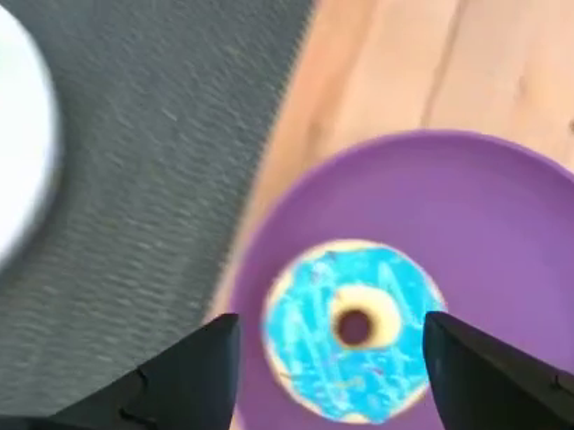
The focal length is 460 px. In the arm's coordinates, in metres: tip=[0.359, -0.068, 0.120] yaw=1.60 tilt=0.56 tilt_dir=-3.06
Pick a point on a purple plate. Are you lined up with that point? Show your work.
Purple plate: at (525, 251)
Spot straight below the gripper: (325, 345)
Offset right in the image ≈ 0.099 m
Offset up in the image ≈ 0.045 m
Image right, in the arm's axes = (cos(yaw), sin(yaw)) = (cos(1.60), sin(1.60)) = (-0.029, 1.000)
Image up, in the arm's axes = (-sin(yaw), cos(yaw)) = (-1.000, -0.029)
Move = offset right * image right + offset up * image up = 0.099 * (-0.029, 1.000) + 0.045 * (-1.000, -0.029) = (-0.048, 0.098) m
New position = tip + move = (0.359, -0.068) + (-0.048, 0.098) = (0.311, 0.030) m
Distance to move = sqrt((-0.048)^2 + 0.098^2) = 0.109 m
Lined up (within 0.02 m)? 0.109 >= 0.02, so no
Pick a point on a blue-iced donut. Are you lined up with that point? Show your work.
Blue-iced donut: at (352, 299)
Spot straight below the gripper: (325, 345)
Offset right in the image ≈ 0.012 m
Offset up in the image ≈ 0.021 m
Image right, in the arm's axes = (cos(yaw), sin(yaw)) = (cos(1.60), sin(1.60)) = (-0.029, 1.000)
Image up, in the arm's axes = (-sin(yaw), cos(yaw)) = (-1.000, -0.029)
Move = offset right * image right + offset up * image up = 0.012 * (-0.029, 1.000) + 0.021 * (-1.000, -0.029) = (-0.021, 0.011) m
New position = tip + move = (0.359, -0.068) + (-0.021, 0.011) = (0.338, -0.057) m
Distance to move = sqrt((-0.021)^2 + 0.011^2) = 0.024 m
Lined up (within 0.02 m)? 0.024 >= 0.02, so no
